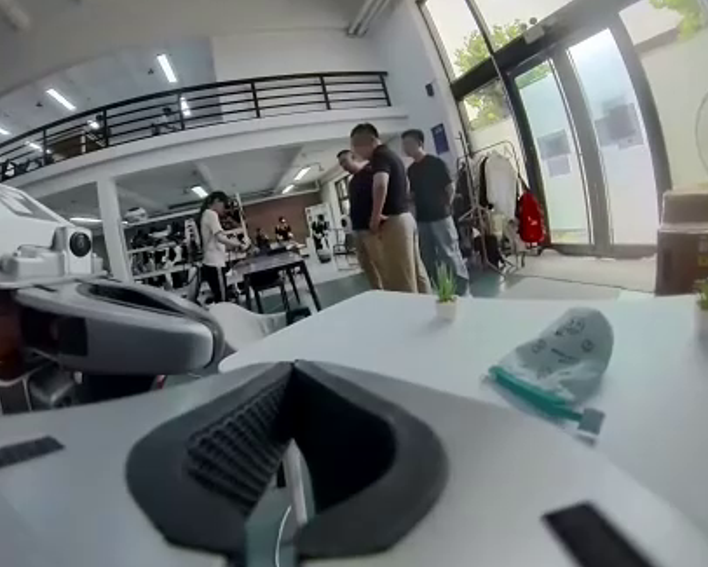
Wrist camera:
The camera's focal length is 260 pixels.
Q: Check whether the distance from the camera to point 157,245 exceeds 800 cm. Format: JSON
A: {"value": false}
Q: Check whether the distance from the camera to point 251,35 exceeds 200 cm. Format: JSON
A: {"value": true}
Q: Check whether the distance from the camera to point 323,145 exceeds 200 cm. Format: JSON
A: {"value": true}
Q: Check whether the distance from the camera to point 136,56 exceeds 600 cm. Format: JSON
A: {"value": false}
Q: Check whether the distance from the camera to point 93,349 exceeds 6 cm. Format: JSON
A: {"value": true}
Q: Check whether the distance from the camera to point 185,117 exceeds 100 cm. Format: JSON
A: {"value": true}
